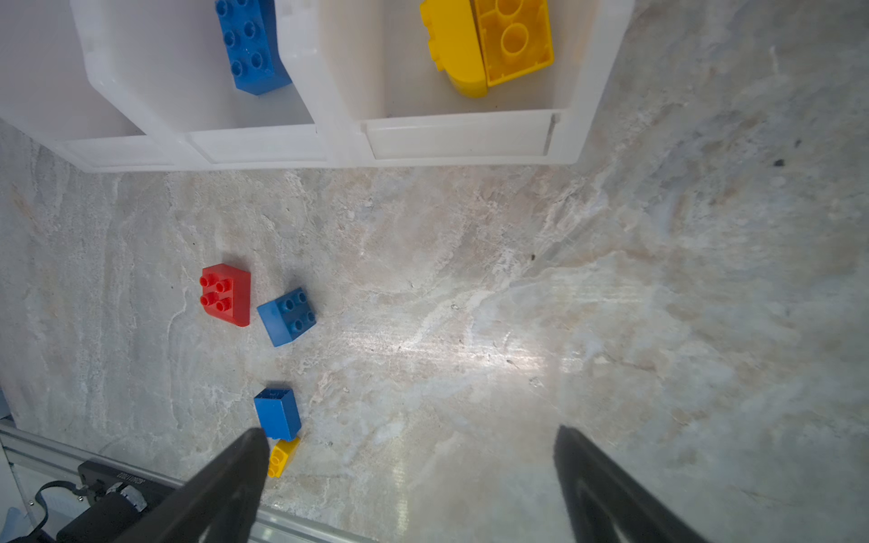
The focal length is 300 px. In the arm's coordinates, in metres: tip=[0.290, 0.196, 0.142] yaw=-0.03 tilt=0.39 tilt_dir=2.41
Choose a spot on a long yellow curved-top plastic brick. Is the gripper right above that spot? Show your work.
Long yellow curved-top plastic brick: pixel (285, 449)
Going straight down, the gripper lands at: (465, 307)
Offset right in the picture ≈ -0.157 m
Offset up in the picture ≈ -0.140 m
Picture right, in the arm's axes = (cos(yaw), sin(yaw)) = (cos(-0.03), sin(-0.03)) = (1.000, -0.030)
Picture up, in the arm's axes = (-sin(yaw), cos(yaw)) = (0.030, 1.000)
Move = offset right × picture right + offset up × picture up = -0.157 × (1.000, -0.030) + (-0.140) × (0.030, 1.000) = (-0.161, -0.135) m
Target = tip + move = (0.290, 0.196) + (-0.161, -0.135) = (0.129, 0.061) m
Distance to move = √((-0.161)² + (-0.135)²) = 0.210 m
Lined up (within 0.02 m)? 0.210 ≥ 0.02, so no
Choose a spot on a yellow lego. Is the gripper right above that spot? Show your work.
Yellow lego: pixel (511, 21)
Going straight down, the gripper lands at: (465, 307)
Offset right in the picture ≈ 0.021 m
Offset up in the picture ≈ 0.150 m
Picture right, in the arm's axes = (cos(yaw), sin(yaw)) = (cos(-0.03), sin(-0.03)) = (1.000, -0.030)
Picture up, in the arm's axes = (-sin(yaw), cos(yaw)) = (0.030, 1.000)
Move = offset right × picture right + offset up × picture up = 0.021 × (1.000, -0.030) + 0.150 × (0.030, 1.000) = (0.026, 0.149) m
Target = tip + move = (0.290, 0.196) + (0.026, 0.149) = (0.316, 0.345) m
Distance to move = √(0.026² + 0.149²) = 0.151 m
Lined up (within 0.02 m)? 0.151 ≥ 0.02, so no
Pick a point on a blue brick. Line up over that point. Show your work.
Blue brick: pixel (288, 317)
Going straight down, the gripper lands at: (465, 307)
Offset right in the picture ≈ -0.129 m
Offset up in the picture ≈ -0.012 m
Picture right, in the arm's axes = (cos(yaw), sin(yaw)) = (cos(-0.03), sin(-0.03)) = (1.000, -0.030)
Picture up, in the arm's axes = (-sin(yaw), cos(yaw)) = (0.030, 1.000)
Move = offset right × picture right + offset up × picture up = -0.129 × (1.000, -0.030) + (-0.012) × (0.030, 1.000) = (-0.129, -0.008) m
Target = tip + move = (0.290, 0.196) + (-0.129, -0.008) = (0.161, 0.188) m
Distance to move = √((-0.129)² + (-0.008)²) = 0.129 m
Already lined up (within 0.02 m)? 0.129 ≥ 0.02, so no
